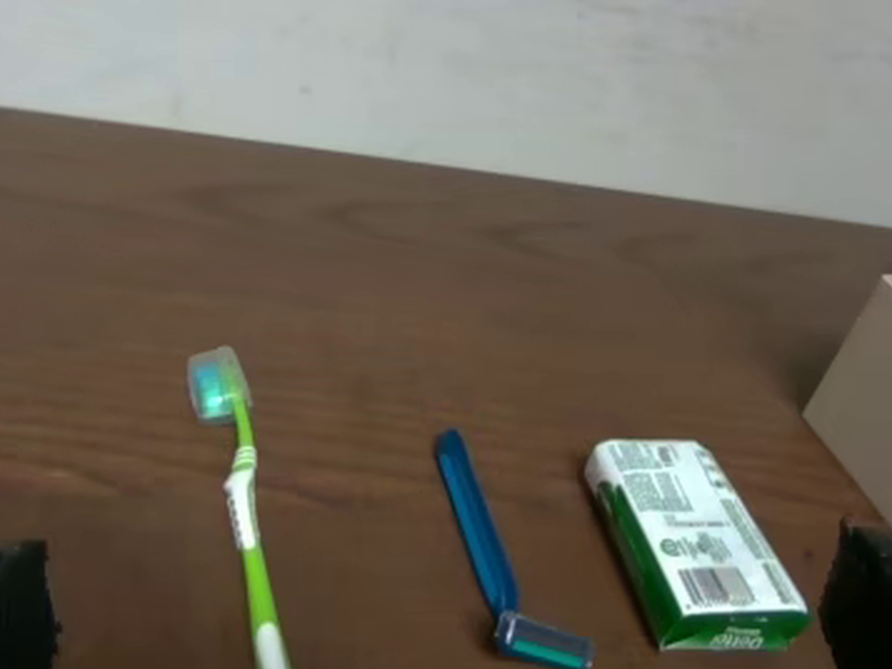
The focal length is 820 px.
Question: Knock the green packet at (713, 587) into the green toothbrush at (221, 395): which way does the green toothbrush at (221, 395) go on camera, right or left? Format: JSON
Answer: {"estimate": "left"}

Question: Which direction, left or right, would the green packet at (713, 587) need to go to end up on the other side of the green toothbrush at (221, 395) as seen by the camera? Format: JSON
Answer: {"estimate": "left"}

